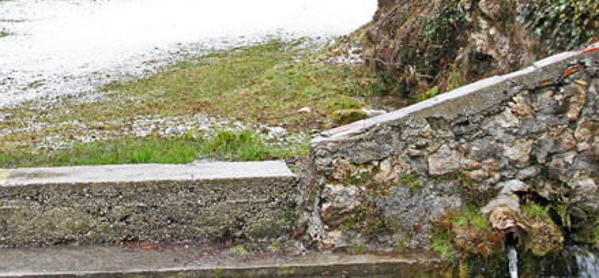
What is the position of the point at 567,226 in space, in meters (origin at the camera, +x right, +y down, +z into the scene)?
(1.67, 0.55, 4.95)

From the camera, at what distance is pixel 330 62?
36.9 feet

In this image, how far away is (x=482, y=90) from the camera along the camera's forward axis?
4777 millimetres

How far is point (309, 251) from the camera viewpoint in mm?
4791

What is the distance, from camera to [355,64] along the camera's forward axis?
10.5 m

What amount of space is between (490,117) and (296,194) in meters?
1.31

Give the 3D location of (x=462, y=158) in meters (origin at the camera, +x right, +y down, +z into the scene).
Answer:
(1.01, 0.12, 4.84)

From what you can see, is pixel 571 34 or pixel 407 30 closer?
pixel 571 34

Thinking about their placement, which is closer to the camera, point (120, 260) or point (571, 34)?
point (120, 260)

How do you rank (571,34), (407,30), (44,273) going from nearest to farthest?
(44,273)
(571,34)
(407,30)

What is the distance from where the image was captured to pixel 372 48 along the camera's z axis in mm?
10358

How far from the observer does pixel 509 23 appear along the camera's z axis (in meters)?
7.34

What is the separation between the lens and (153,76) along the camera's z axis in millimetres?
11458

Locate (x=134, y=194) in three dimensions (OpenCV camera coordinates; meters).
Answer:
(-1.08, 0.36, 4.70)

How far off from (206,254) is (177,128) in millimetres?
2990

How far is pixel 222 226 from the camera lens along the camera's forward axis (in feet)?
15.8

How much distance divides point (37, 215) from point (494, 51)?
4863 mm

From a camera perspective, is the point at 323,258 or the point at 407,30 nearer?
the point at 323,258

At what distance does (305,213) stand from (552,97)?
1703mm

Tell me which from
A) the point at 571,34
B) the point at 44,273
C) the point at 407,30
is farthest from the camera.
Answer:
the point at 407,30

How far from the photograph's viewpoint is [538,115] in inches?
191

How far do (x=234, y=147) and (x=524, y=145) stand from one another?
2410 mm

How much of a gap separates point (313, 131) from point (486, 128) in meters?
2.63
